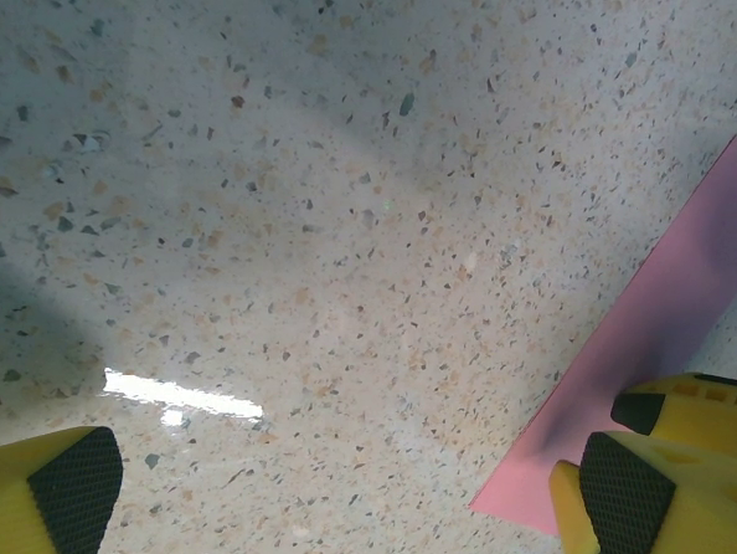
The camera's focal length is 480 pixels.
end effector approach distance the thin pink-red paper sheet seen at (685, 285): 13 centimeters
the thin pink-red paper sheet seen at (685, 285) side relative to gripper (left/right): right
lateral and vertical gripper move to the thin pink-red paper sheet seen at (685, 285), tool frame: right 16 centimeters, then down 3 centimeters
